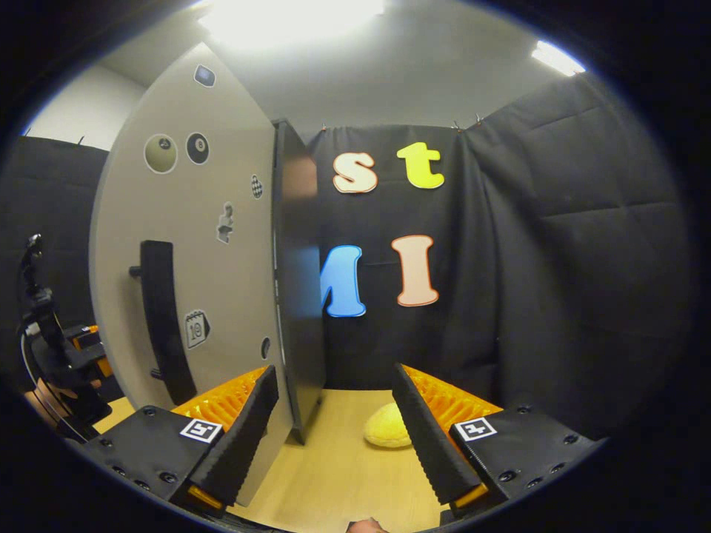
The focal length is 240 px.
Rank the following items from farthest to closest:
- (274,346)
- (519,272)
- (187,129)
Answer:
(519,272), (274,346), (187,129)

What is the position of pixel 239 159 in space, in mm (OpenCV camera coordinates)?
(-161, -176, 277)

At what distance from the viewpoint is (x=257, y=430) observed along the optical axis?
82 millimetres

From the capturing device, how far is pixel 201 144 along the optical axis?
0.621 feet

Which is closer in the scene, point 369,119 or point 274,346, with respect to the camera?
point 274,346

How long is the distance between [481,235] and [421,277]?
0.981ft

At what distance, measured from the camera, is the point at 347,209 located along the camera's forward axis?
0.87 metres

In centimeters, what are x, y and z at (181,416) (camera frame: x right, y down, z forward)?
(-6.8, 6.9, 5.7)

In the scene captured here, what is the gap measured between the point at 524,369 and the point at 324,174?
3.761 ft

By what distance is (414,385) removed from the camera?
0.11 metres

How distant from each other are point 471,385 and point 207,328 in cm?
95.2

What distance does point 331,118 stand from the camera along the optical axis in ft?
3.24

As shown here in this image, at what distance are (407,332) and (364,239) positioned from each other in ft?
1.35

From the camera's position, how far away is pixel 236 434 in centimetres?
6.0

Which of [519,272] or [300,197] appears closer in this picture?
[300,197]

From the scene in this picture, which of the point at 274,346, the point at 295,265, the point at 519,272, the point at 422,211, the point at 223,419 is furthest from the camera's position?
the point at 422,211

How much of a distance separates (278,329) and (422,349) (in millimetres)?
602

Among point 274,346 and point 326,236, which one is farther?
point 326,236

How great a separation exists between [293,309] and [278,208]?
220 mm

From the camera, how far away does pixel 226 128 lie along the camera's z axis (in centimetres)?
23.3

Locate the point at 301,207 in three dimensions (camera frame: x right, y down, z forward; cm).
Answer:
(-12.6, -15.8, 53.0)

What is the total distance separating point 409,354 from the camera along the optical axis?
80.4 centimetres

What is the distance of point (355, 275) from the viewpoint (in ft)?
2.72
